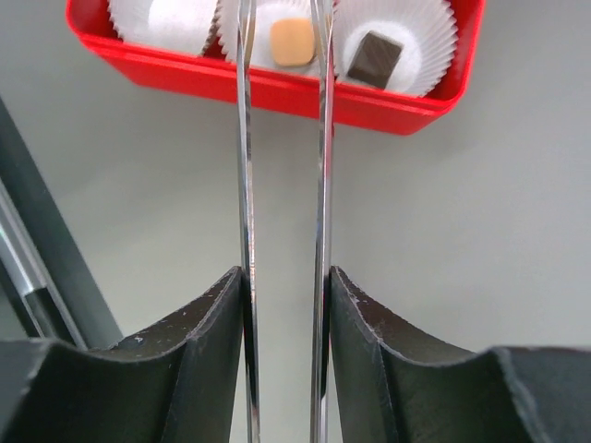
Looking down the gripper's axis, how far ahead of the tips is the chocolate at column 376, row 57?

approximately 14.0 cm

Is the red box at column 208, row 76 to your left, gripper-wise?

yes

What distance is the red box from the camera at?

approximately 18.9 cm

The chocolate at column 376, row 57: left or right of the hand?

right

